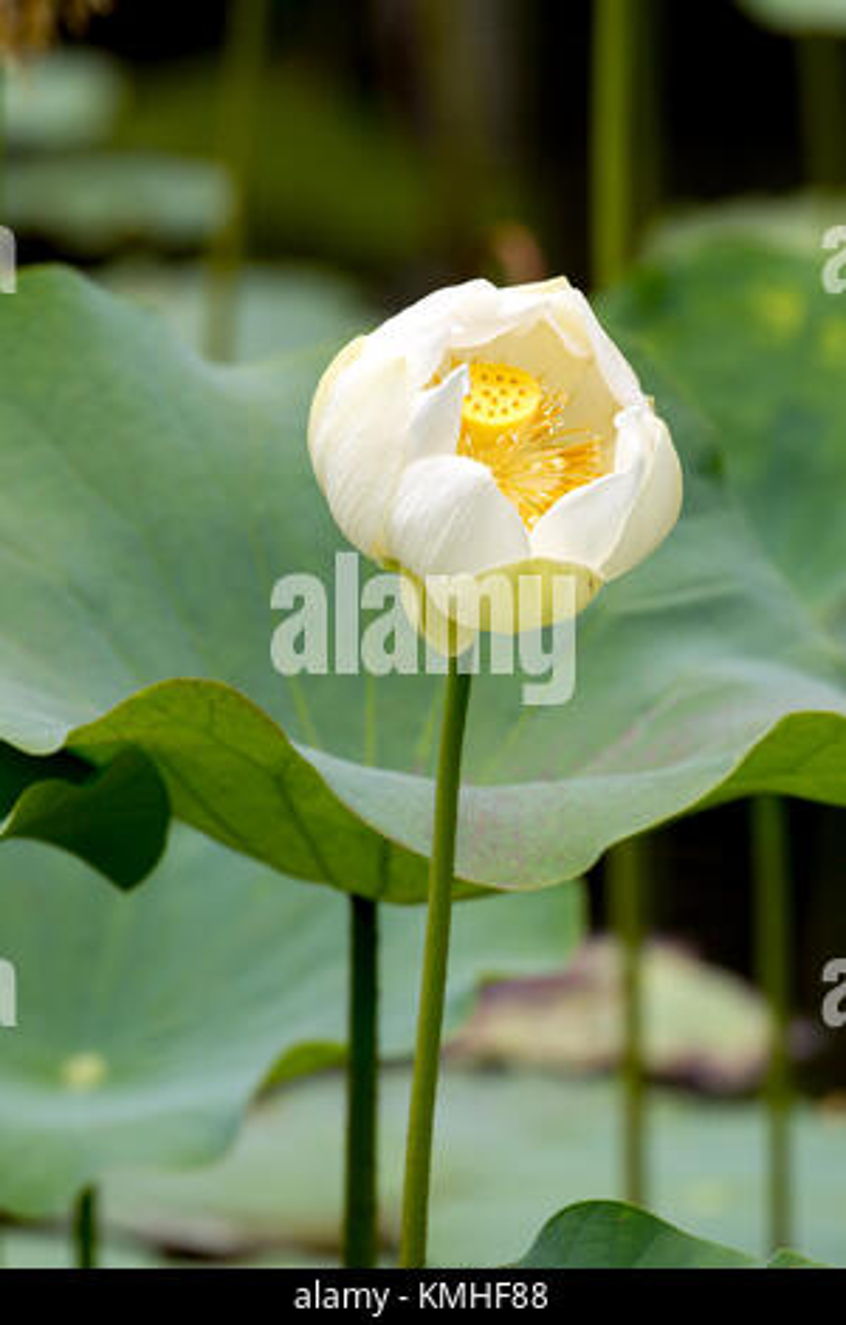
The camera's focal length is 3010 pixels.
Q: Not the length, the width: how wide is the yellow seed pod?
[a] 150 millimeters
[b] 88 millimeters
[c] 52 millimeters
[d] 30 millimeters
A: d
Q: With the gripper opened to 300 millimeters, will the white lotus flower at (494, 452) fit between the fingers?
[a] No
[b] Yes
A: b
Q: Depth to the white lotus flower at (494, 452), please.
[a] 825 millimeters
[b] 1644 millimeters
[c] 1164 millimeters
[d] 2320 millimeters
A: c
